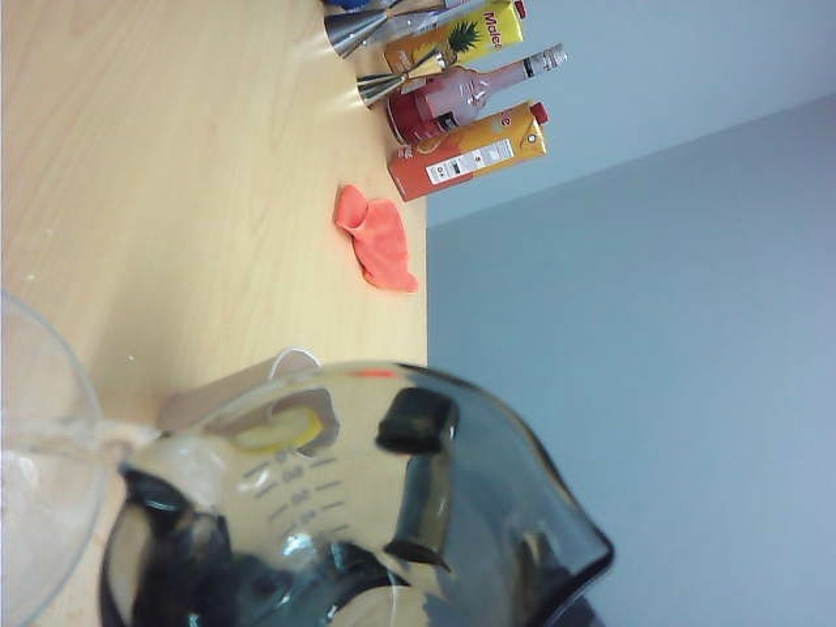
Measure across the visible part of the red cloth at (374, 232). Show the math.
Physical size: about 16.3 cm
Endpoints: (349, 185), (406, 291)
Size in pixels = sqrt((406 - 349)^2 + (291 - 185)^2) = 120 px
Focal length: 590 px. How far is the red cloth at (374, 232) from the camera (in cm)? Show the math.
Distance = focal length * physical size / size in pixels = 590 * 16.3 / 120 = 80.1 cm
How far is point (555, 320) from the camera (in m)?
2.069
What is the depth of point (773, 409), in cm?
159.9
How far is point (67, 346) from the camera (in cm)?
33.7
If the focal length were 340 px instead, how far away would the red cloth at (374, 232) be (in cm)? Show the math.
Distance = focal length * physical size / size in pixels = 340 * 16.3 / 120 = 46.2 cm
